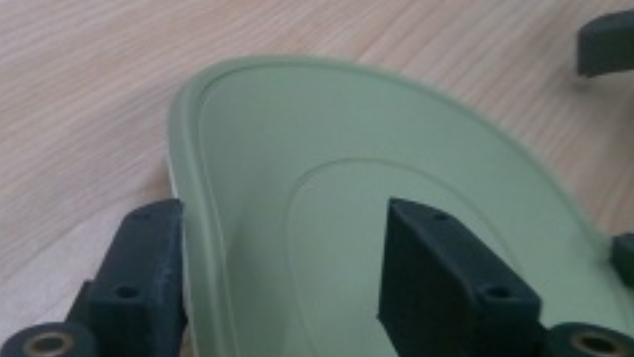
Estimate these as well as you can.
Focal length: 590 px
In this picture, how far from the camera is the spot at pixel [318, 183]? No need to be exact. Approx. 16 cm
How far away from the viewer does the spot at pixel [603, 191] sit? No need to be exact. Approx. 24 cm
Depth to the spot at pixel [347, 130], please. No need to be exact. Approx. 18 cm
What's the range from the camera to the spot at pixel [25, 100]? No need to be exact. Approx. 16 cm
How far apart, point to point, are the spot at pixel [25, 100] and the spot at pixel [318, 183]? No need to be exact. Approx. 9 cm
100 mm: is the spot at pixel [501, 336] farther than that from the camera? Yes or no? No
